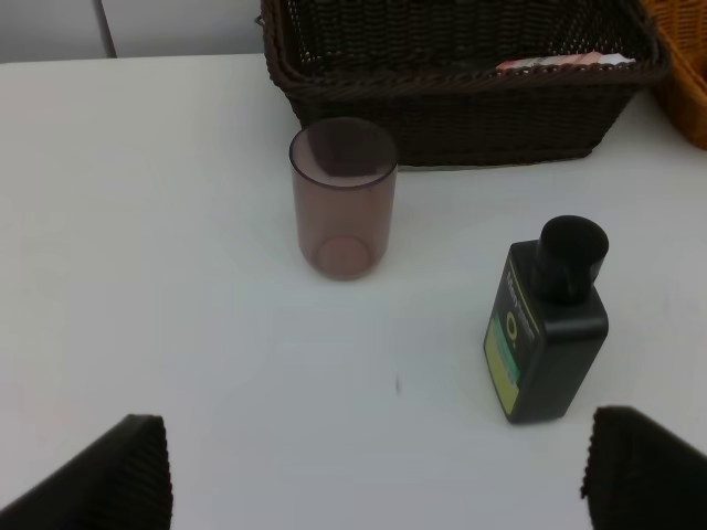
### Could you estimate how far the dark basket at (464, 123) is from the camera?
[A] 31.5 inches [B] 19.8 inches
[B] 19.8 inches

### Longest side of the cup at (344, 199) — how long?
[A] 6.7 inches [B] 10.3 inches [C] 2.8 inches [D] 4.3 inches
[D] 4.3 inches

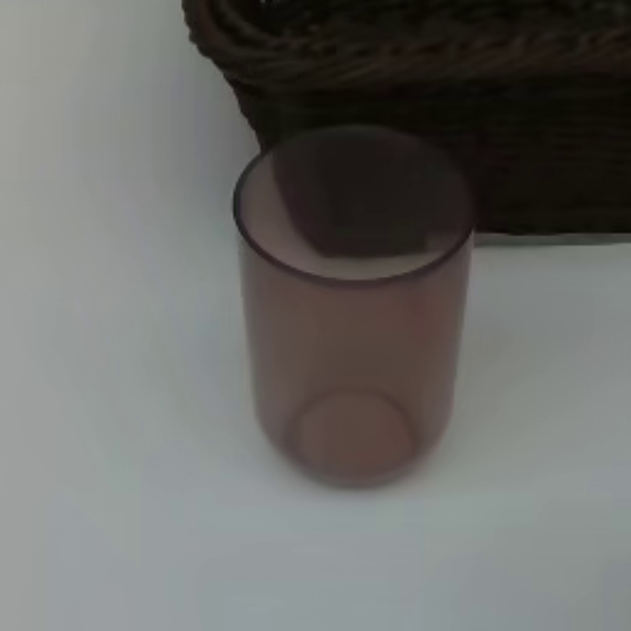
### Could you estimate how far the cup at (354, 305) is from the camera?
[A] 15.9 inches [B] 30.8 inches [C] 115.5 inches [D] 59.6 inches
[A] 15.9 inches

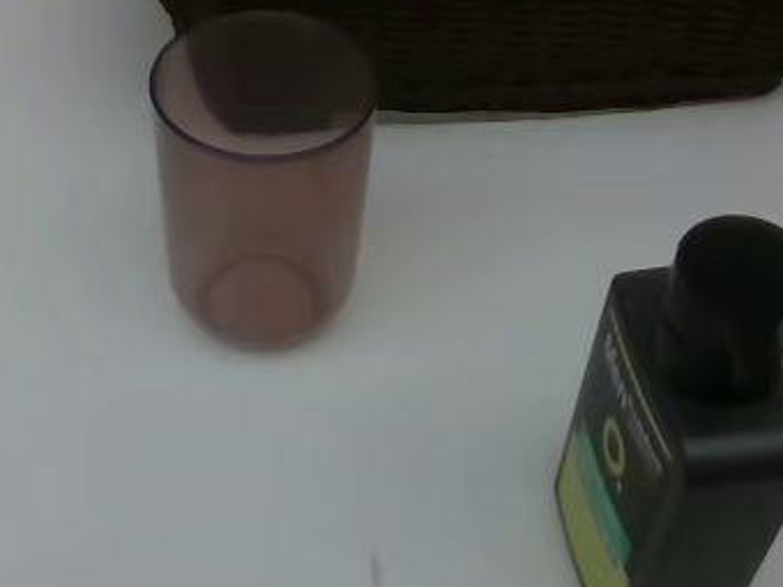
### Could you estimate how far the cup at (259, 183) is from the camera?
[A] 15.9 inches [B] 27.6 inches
[A] 15.9 inches

